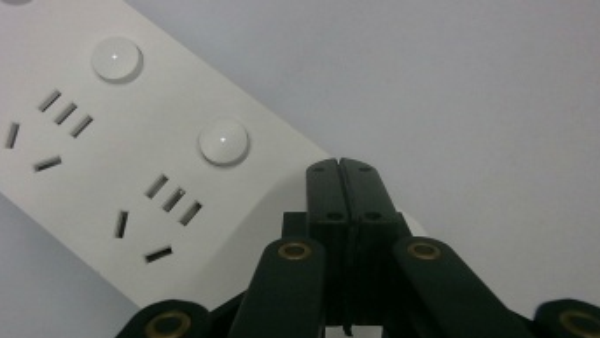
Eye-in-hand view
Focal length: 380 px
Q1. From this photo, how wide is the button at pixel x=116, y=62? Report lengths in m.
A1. 0.015 meters

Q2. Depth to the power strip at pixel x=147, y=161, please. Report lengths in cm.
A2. 11.2 centimeters

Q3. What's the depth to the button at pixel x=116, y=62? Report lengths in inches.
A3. 4.5 inches

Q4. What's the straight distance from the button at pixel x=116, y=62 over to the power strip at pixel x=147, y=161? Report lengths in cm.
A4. 3.3 centimeters

